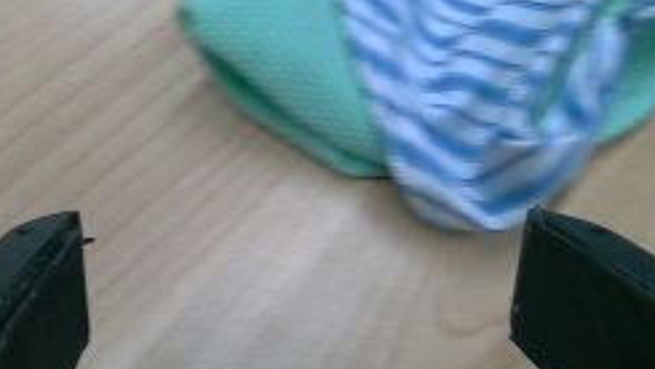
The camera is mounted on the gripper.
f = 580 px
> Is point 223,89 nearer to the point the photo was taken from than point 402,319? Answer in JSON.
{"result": false}
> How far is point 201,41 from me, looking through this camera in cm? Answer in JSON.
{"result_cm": 15.7}
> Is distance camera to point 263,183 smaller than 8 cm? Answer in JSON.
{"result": false}
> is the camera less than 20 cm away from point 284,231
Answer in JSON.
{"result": true}
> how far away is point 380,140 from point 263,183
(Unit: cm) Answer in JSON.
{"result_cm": 3.3}
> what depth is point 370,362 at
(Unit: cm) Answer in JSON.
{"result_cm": 13.5}
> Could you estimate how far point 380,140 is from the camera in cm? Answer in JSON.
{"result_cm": 15.2}
